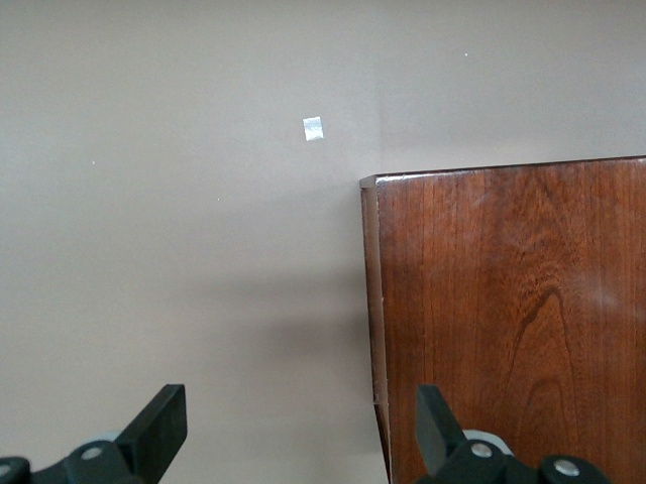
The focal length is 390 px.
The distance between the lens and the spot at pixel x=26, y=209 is 55.7 cm.
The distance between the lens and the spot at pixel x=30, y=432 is 60.5 cm.
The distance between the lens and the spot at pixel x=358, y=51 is 52.5 cm.
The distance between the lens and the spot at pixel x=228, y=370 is 58.8 cm.
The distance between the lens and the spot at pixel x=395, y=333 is 36.4 cm.
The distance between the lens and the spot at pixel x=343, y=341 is 58.1 cm.
